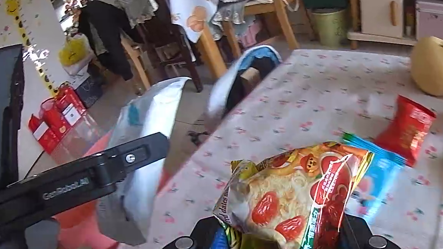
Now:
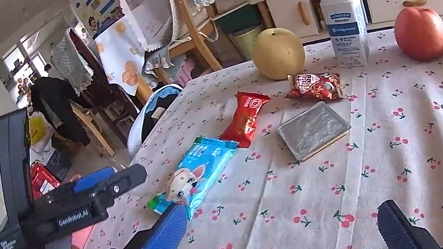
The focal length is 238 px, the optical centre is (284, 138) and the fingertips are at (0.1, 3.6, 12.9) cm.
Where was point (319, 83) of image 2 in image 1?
out of view
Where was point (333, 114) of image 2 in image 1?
out of view
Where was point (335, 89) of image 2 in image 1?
out of view
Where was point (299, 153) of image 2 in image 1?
out of view
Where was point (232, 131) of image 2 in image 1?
[394, 142]
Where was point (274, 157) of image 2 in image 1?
out of view
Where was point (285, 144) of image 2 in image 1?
out of view
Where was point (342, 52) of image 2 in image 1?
out of view
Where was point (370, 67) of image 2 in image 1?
out of view
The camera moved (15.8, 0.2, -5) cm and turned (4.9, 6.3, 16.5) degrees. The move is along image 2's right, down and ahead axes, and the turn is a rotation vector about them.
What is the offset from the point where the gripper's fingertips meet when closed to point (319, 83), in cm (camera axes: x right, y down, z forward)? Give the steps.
Same point in image 1: out of view, so can't triangulate
Depth ~ 28.5 cm
Right of the camera ~ 4.3 cm
Down from the camera ~ -6.8 cm
From the fingertips = (right, down, depth) - fingertips = (4.3, -6.8, 28.5) - (0.1, 3.6, 12.9) = (4.2, -10.4, 15.6) cm
Between the fingers? no
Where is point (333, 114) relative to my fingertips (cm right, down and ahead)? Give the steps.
Same point in image 1: out of view, so can't triangulate
Depth ~ 25.2 cm
Right of the camera = (x - centre x) * depth / focal length = (333 - 284) * 25.2 / 238 = 5.2 cm
Down from the camera = (y - centre y) * depth / focal length = (114 - 138) * 25.2 / 238 = -2.5 cm
From the fingertips = (right, down, depth) - fingertips = (5.2, -2.5, 25.2) - (0.1, 3.6, 12.9) = (5.1, -6.1, 12.3) cm
Between the fingers? no
